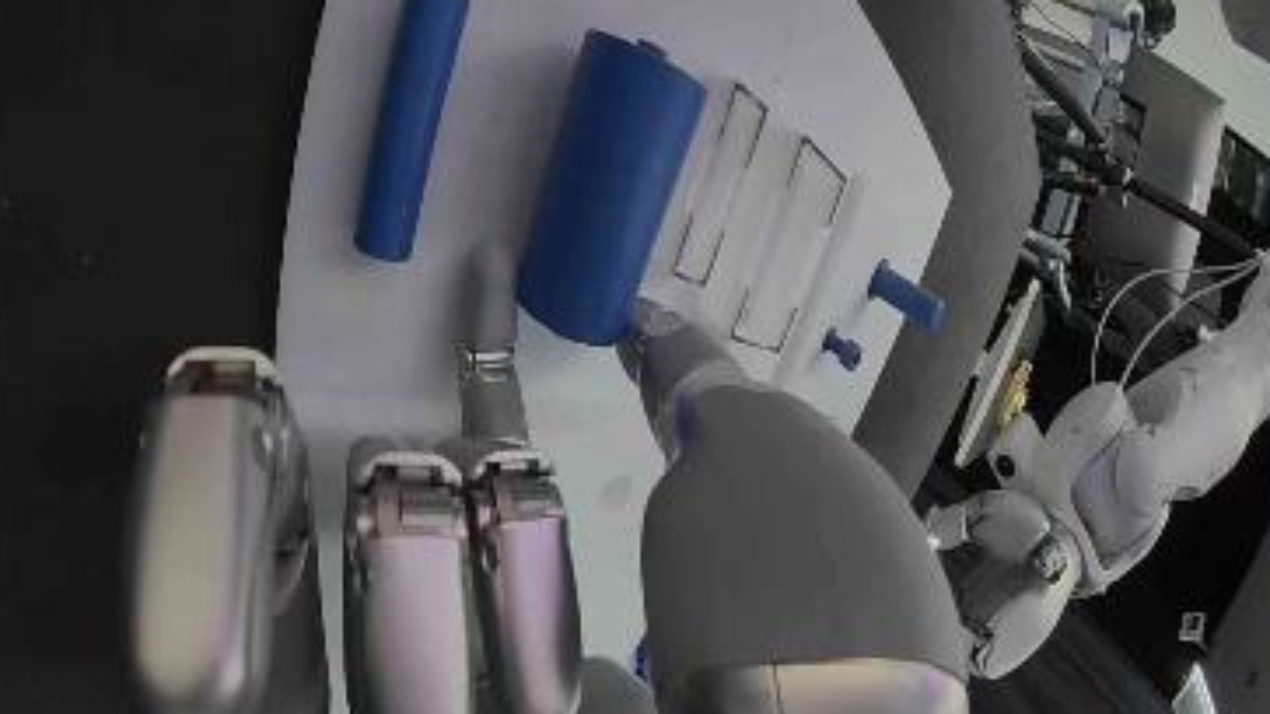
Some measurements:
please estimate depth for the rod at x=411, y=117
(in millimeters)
Estimated at 90 mm.
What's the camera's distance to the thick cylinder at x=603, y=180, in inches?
Depth: 4.2 in.
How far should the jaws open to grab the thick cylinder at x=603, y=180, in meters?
roughly 0.031 m
